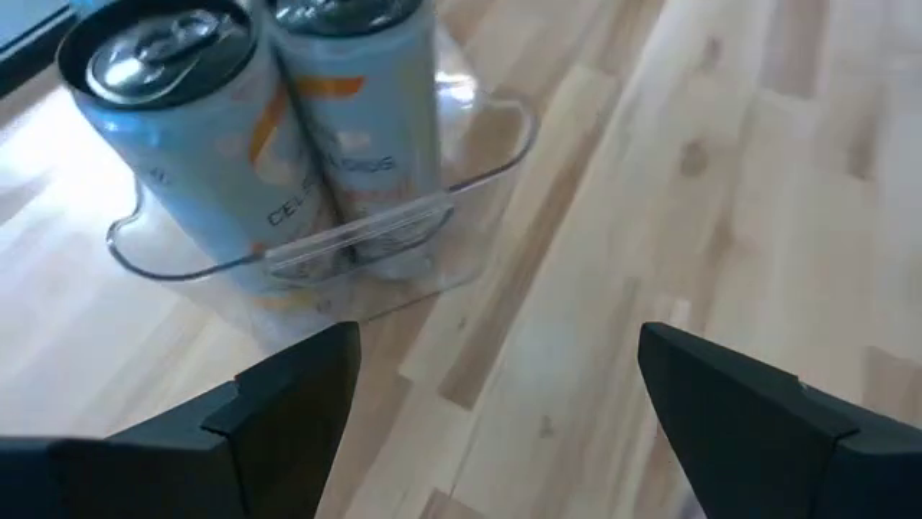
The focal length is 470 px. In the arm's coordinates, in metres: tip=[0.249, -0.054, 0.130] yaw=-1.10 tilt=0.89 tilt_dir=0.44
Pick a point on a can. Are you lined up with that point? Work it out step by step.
Can: pixel (170, 77)
Where the gripper would land, going straight down: (478, 450)
Offset right in the picture: about -0.090 m
Offset up in the picture: about 0.068 m
Picture right, in the arm's axes = (cos(yaw), sin(yaw)) = (cos(-1.10), sin(-1.10)) = (0.454, -0.891)
Picture up, in the arm's axes = (-sin(yaw), cos(yaw)) = (0.891, 0.454)
Move = offset right * picture right + offset up * picture up = -0.090 * (0.454, -0.891) + 0.068 * (0.891, 0.454) = (0.020, 0.111) m
Target = tip + move = (0.249, -0.054) + (0.020, 0.111) = (0.269, 0.057) m
Length of the move = sqrt(0.020^2 + 0.111^2) = 0.113 m
Lined up (within 0.02 m)? 0.113 >= 0.02, so no
